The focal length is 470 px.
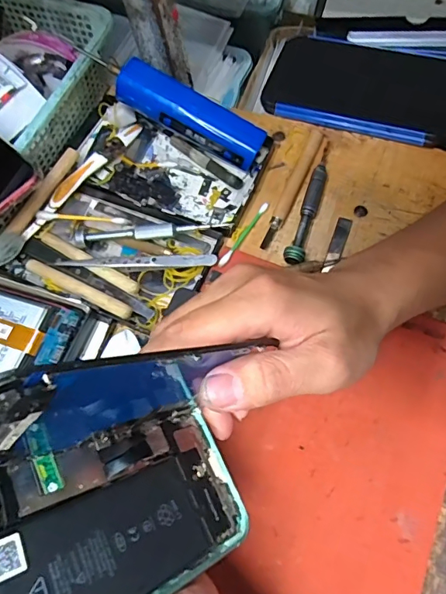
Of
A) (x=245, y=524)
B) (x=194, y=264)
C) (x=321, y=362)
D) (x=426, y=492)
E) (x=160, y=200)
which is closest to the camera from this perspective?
(x=321, y=362)

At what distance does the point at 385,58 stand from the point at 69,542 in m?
0.45

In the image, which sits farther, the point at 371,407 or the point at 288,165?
the point at 288,165

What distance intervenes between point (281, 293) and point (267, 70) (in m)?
0.45

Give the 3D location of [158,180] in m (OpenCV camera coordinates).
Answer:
(-0.057, -0.105, 0.410)

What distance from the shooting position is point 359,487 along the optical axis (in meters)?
0.30

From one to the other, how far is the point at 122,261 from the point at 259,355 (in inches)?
7.43

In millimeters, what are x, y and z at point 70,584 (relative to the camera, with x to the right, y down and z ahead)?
(-55, 103, 179)

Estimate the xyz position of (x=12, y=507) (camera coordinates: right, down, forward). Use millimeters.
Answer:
(-77, 76, 181)

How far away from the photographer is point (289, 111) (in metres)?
0.42

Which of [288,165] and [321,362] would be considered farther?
[288,165]

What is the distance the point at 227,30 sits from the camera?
59.5cm

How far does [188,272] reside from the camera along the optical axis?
370 mm

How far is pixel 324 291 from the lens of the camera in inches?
9.53

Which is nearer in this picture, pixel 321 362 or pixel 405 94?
pixel 321 362

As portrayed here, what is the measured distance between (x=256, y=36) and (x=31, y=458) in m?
0.65

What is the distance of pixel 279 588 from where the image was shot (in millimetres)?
285

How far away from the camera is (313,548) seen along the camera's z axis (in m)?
0.29

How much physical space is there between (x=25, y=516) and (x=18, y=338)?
182 mm

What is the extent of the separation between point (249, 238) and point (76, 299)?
0.14 metres

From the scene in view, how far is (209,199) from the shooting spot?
15.77 inches

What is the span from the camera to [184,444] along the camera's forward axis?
10.00 inches

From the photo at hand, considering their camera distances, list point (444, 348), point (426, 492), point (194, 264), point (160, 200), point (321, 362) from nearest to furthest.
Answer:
point (321, 362)
point (426, 492)
point (444, 348)
point (194, 264)
point (160, 200)
